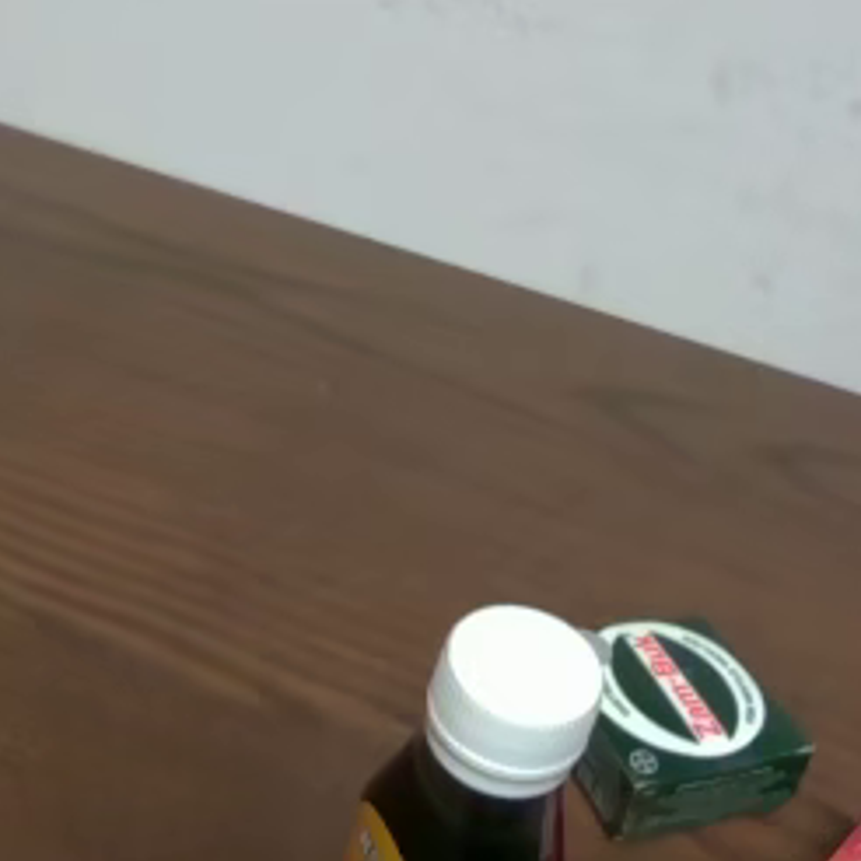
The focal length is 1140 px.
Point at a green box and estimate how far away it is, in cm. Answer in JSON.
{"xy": [698, 757], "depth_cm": 31.4}
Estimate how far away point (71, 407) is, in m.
0.432
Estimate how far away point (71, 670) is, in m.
0.324
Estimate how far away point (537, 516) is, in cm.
44.4
